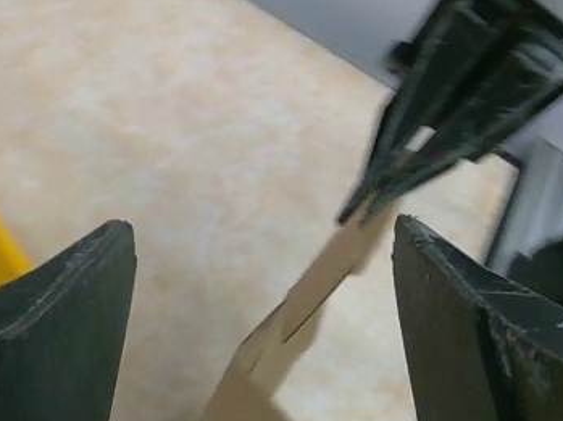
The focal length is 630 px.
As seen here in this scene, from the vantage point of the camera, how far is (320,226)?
706 millimetres

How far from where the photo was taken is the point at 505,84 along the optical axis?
266mm

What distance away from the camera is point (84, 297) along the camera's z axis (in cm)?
10.7

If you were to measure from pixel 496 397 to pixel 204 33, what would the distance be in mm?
784

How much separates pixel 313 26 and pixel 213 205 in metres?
0.350

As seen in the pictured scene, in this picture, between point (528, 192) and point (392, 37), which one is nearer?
point (528, 192)

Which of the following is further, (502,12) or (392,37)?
(392,37)

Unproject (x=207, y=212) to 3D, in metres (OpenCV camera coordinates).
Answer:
(-0.079, 0.001, 0.672)

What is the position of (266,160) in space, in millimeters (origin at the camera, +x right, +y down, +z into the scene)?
(-17, -59, 732)

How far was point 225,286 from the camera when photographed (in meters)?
0.635

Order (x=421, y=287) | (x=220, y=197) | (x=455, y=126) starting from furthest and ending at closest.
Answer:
(x=220, y=197) → (x=455, y=126) → (x=421, y=287)

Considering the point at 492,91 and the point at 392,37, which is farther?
the point at 392,37

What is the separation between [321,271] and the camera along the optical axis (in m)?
0.281

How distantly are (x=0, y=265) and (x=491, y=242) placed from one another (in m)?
0.546

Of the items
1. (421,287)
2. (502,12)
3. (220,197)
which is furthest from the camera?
(220,197)

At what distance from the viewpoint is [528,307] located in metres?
0.094

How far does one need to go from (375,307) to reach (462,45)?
44.4cm

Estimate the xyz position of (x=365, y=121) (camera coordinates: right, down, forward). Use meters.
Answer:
(0.108, -0.116, 0.815)

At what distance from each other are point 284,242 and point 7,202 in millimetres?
285

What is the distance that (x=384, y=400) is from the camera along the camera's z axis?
0.625 m

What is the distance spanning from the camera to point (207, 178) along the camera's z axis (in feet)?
2.277

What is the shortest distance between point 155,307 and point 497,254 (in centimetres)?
40.8

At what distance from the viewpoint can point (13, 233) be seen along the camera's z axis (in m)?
0.594
